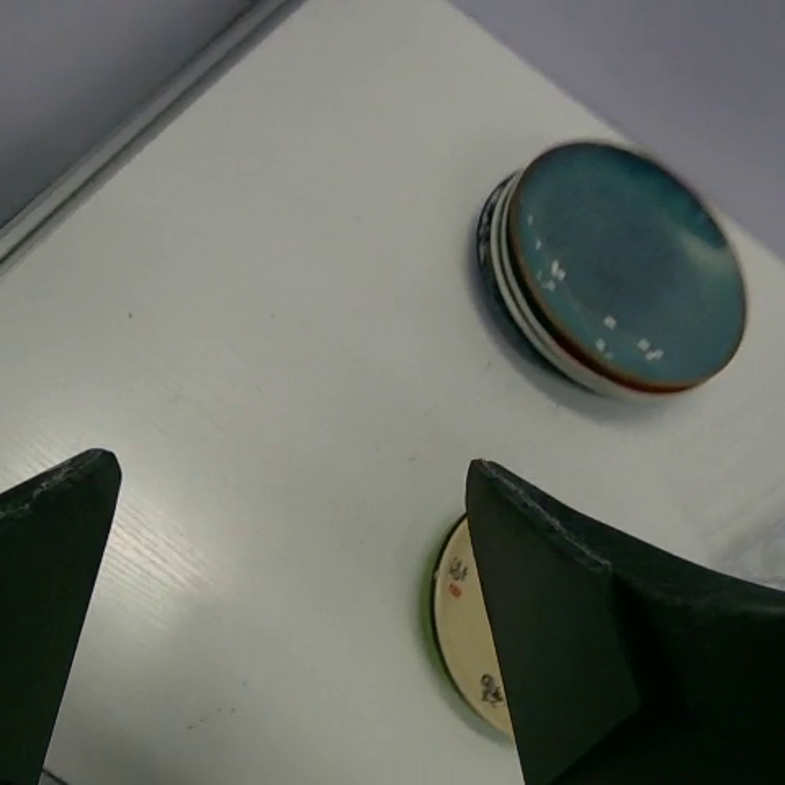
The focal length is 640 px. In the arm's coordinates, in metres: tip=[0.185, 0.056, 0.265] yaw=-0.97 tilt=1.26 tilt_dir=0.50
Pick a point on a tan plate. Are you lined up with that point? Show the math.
Tan plate: at (465, 645)
Spot straight below the gripper: (174, 573)
Offset right in the image ≈ 0.180 m
Offset up in the image ≈ -0.038 m
Image right, in the arm's axes = (cos(yaw), sin(yaw)) = (cos(-0.97), sin(-0.97)) = (0.565, -0.825)
Image up, in the arm's axes = (-sin(yaw), cos(yaw)) = (0.825, 0.565)
Move = offset right × image right + offset up × image up = 0.180 × (0.565, -0.825) + (-0.038) × (0.825, 0.565) = (0.070, -0.170) m
Target = tip + move = (0.185, 0.056) + (0.070, -0.170) = (0.255, -0.114) m
Length of the move = √(0.070² + (-0.170)²) = 0.184 m
Lined up (within 0.02 m)? 0.184 ≥ 0.02, so no
